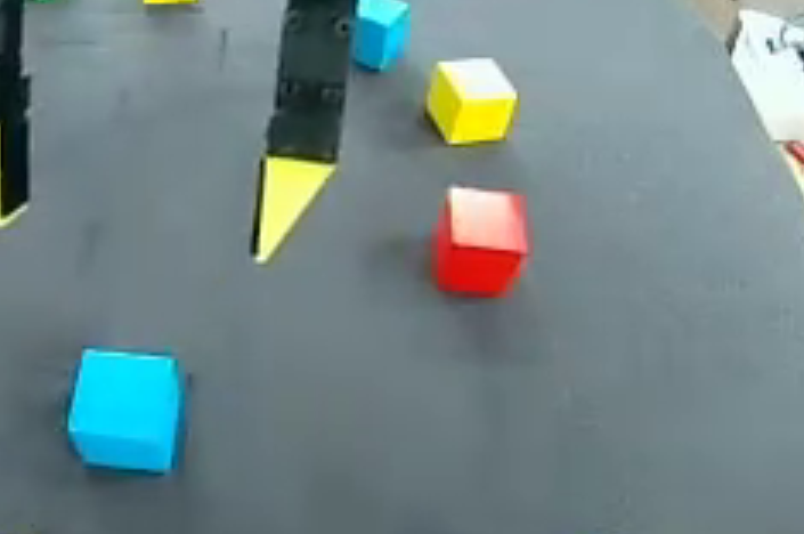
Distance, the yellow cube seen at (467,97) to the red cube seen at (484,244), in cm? Approximately 8.9 cm.
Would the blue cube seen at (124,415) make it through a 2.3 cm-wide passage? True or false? False.
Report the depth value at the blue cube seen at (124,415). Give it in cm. Roughly 21.7 cm.
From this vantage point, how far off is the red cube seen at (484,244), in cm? The red cube seen at (484,244) sits about 26.7 cm away.
